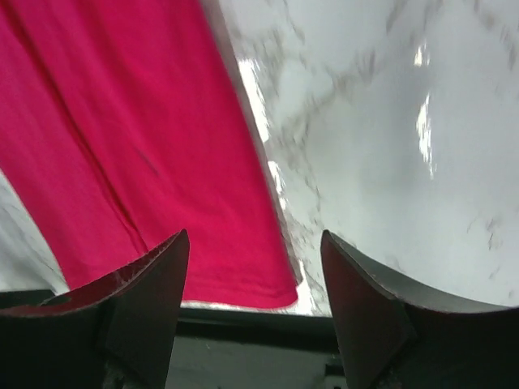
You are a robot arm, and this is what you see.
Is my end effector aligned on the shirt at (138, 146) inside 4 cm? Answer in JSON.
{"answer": false}
